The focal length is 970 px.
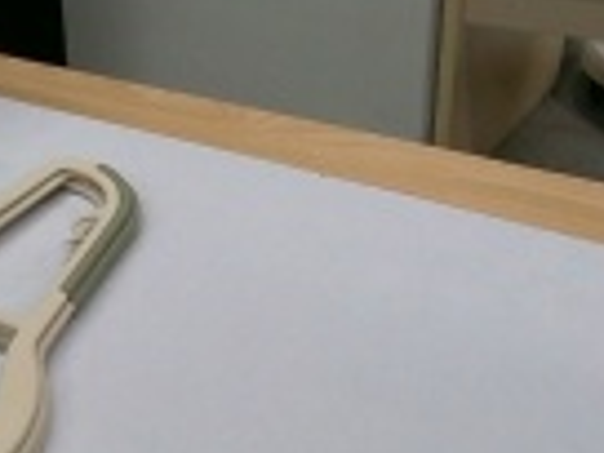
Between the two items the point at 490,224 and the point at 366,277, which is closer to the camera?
the point at 366,277

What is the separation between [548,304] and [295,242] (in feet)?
0.38

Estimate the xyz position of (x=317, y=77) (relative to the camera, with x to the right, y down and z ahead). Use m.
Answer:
(0.018, -0.249, 1.704)

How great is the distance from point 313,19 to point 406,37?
162 mm

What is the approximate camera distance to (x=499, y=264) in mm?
439

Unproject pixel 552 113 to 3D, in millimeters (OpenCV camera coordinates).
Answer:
(474, -213, 2022)

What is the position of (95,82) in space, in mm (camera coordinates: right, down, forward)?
(-145, -100, 672)

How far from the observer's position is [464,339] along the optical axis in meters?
0.39

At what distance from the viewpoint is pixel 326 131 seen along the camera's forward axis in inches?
23.80

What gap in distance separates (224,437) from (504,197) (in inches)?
9.44

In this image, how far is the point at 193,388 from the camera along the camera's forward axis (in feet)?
1.19

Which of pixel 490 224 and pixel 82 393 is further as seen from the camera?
pixel 490 224

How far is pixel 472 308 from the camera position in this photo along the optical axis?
0.41 meters

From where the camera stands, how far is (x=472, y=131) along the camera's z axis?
176.3cm

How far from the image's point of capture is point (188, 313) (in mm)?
408

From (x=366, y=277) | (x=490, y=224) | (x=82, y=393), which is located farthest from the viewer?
(x=490, y=224)

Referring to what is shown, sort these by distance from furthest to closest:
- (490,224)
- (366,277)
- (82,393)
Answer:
(490,224) → (366,277) → (82,393)

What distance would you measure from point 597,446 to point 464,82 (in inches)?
53.32

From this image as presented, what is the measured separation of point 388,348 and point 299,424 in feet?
0.18

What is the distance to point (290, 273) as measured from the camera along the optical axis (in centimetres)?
43.5

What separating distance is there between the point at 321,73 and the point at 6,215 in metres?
1.26

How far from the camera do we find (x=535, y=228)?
0.47 metres
